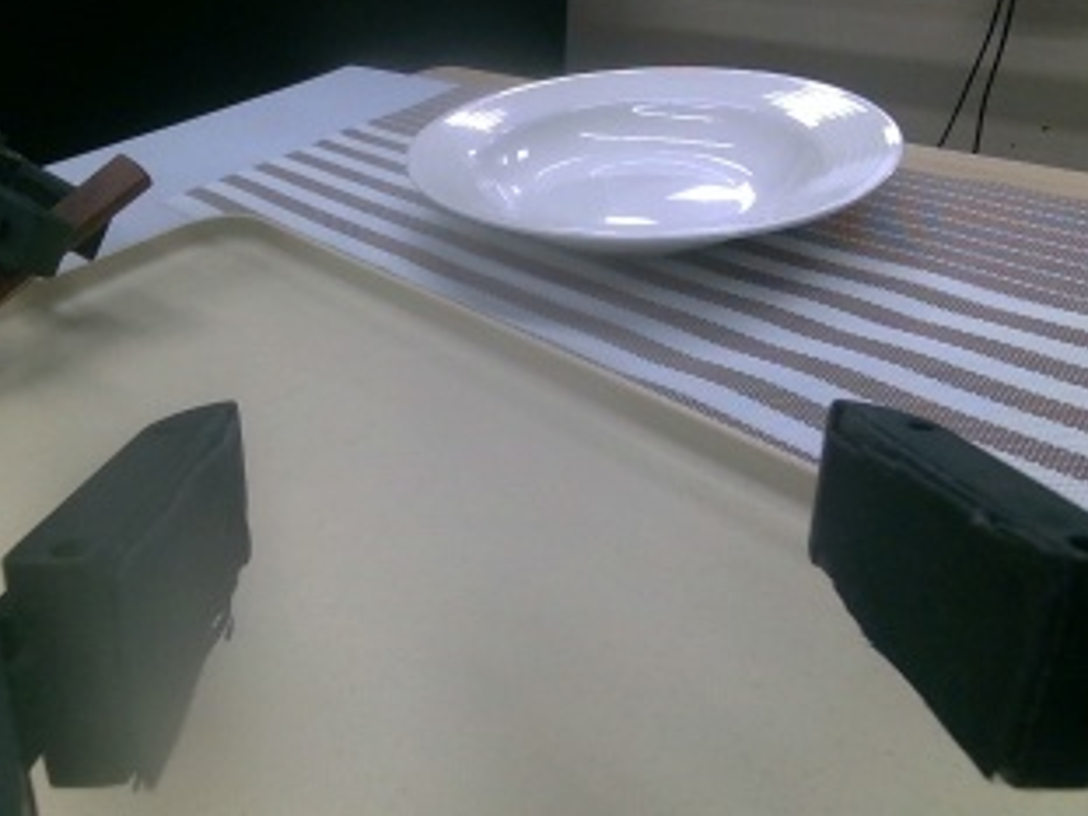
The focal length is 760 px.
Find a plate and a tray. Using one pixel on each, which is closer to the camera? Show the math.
Plate: pixel (638, 159), depth ≈ 38.3 cm
Tray: pixel (547, 632), depth ≈ 17.5 cm
Depths: 17.5 < 38.3
Answer: tray
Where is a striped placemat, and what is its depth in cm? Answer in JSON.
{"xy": [984, 306], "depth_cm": 26.8}
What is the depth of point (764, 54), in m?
1.375
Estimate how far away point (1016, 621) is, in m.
0.067
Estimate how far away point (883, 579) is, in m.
0.085
